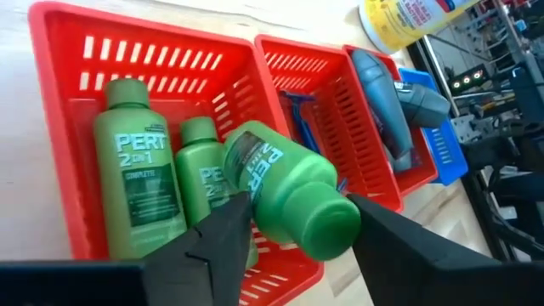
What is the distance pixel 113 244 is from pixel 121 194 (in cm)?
2.5

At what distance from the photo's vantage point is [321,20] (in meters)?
0.381

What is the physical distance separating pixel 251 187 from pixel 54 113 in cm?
8.1

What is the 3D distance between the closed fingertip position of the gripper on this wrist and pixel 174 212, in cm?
7.4

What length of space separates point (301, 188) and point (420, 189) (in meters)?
0.364

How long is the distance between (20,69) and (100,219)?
9.4 cm

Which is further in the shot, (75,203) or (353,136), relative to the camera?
(353,136)

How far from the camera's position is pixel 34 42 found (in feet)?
0.350

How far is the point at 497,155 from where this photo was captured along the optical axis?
47.3 cm

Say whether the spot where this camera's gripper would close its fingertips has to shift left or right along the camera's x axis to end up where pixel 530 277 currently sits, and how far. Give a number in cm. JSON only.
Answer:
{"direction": "right", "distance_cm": 2.5}

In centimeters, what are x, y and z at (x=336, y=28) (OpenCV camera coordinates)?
(9.0, -18.6, 39.9)

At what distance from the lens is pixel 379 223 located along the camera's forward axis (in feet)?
0.258

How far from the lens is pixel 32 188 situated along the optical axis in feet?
0.449

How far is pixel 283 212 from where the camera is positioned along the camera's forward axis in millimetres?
92

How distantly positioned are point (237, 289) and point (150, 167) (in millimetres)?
88

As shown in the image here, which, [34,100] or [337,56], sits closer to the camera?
[34,100]

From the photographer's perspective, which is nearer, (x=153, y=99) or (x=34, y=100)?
(x=34, y=100)

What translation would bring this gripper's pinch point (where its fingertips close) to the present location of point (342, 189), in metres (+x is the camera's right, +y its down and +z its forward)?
(0.056, 0.013, 0.154)

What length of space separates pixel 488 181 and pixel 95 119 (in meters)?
0.608

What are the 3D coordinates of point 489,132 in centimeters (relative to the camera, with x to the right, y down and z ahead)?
(38.7, -4.3, 49.0)

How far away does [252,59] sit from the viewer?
0.580 ft

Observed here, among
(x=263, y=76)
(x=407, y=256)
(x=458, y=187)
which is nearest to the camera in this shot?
(x=407, y=256)

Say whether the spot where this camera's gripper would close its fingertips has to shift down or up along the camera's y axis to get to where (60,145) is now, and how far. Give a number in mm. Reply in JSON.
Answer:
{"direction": "up", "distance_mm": 23}

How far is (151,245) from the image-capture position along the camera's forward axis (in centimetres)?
13.5

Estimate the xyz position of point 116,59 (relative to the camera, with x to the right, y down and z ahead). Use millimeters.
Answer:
(-82, -51, 143)

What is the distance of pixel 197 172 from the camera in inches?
6.43

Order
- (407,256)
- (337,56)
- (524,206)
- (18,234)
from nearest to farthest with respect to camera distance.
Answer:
(407,256)
(18,234)
(337,56)
(524,206)
